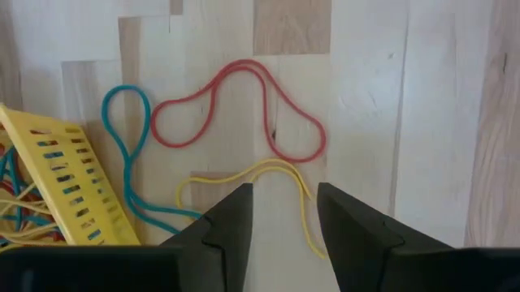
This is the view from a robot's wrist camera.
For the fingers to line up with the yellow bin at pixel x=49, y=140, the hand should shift 12.7 cm to the left.
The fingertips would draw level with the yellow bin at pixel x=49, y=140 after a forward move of 3.9 cm.
